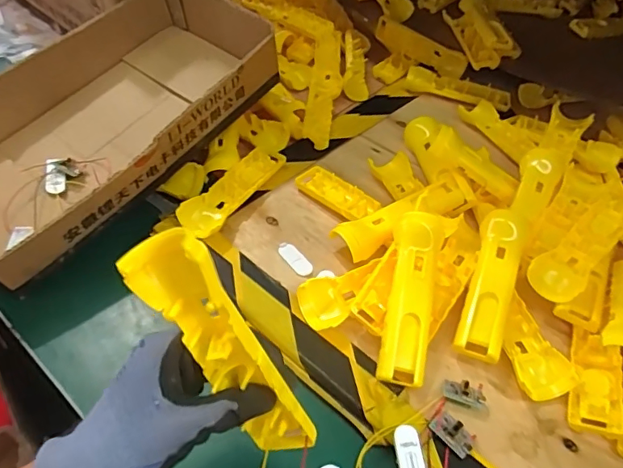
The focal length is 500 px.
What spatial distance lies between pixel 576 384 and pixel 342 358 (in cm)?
20.7

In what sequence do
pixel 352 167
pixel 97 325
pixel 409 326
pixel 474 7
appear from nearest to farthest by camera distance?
pixel 409 326, pixel 97 325, pixel 352 167, pixel 474 7

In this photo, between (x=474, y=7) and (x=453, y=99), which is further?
(x=474, y=7)

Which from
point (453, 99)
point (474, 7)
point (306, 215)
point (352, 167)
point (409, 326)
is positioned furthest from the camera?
point (474, 7)

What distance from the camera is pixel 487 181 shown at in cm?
60.0

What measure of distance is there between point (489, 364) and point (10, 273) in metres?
0.45

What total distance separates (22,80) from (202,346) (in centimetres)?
48.2

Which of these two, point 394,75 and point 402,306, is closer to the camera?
point 402,306

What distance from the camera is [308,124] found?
692mm

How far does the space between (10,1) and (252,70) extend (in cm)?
62.8

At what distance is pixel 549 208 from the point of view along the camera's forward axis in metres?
0.56

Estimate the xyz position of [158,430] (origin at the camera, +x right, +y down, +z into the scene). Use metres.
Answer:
(-0.087, 0.111, 0.284)

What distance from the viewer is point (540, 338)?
47.7cm

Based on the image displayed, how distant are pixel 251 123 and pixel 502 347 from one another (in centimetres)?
43.8

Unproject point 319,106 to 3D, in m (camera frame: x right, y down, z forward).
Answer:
(0.011, -0.181, 0.713)

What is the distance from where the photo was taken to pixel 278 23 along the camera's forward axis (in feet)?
2.92

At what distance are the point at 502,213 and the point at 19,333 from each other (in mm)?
505

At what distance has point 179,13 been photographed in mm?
720

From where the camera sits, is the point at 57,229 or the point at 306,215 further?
the point at 306,215

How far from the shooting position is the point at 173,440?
28.4 centimetres

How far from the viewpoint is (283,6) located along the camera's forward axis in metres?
0.92

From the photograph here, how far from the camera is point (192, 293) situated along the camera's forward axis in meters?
0.29

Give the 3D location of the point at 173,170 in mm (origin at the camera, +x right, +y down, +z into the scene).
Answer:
(-161, -75, 589)
